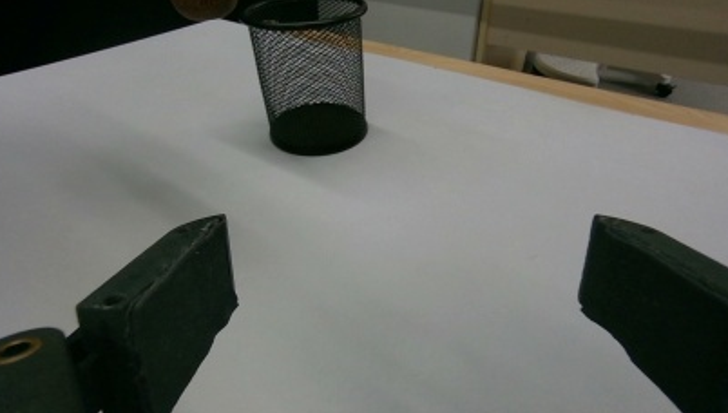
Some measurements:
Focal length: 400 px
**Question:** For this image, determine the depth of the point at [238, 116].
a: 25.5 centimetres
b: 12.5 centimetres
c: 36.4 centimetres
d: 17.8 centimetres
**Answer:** c

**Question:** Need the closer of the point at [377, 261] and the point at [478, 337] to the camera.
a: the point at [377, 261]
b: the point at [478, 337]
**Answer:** b

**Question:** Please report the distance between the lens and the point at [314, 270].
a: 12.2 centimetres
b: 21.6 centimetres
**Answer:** b

